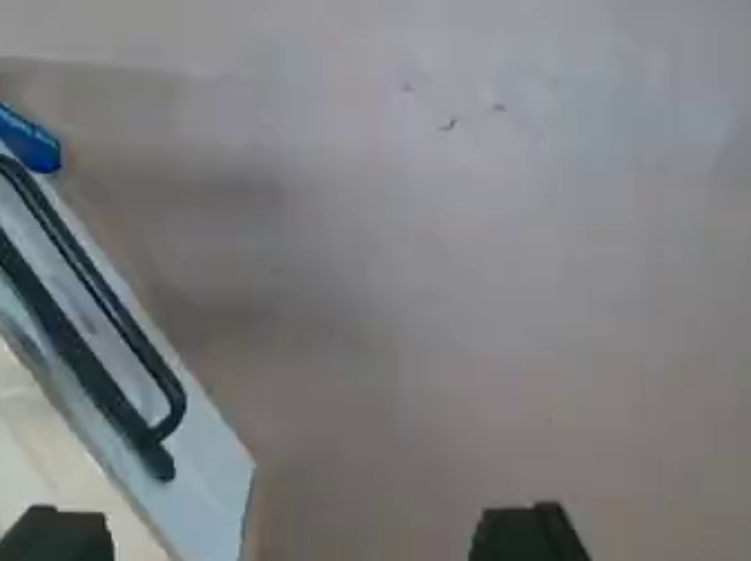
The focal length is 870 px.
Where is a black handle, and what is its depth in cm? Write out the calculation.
Pixel: (148, 435)
Edges: (34, 318), (96, 272)
Size in the image = sqrt((96 - 34)^2 + (318 - 272)^2) = 77 px
Real size ≈ 3.8 cm
Depth = focal length * real size / size in the image = 870 * 3.8 / 77 = 42.9 cm
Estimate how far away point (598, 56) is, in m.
0.569
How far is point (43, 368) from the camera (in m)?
0.396
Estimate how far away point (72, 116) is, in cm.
56.9
